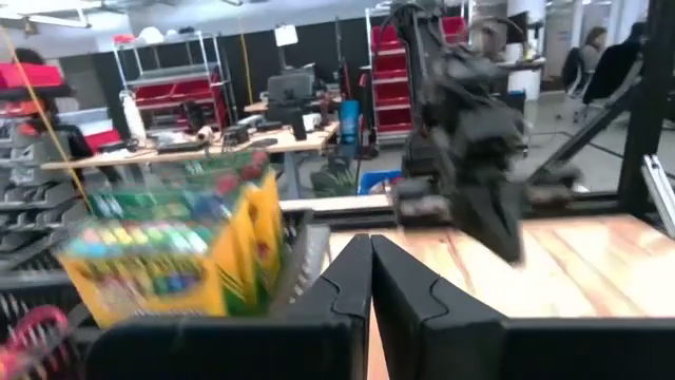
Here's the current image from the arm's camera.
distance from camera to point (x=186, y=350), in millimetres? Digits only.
35

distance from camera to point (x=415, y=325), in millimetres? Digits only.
63

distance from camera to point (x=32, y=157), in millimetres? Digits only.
2137

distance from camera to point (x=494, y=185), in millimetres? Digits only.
335

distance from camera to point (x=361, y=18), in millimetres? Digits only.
4122

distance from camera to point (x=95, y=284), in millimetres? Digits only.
171

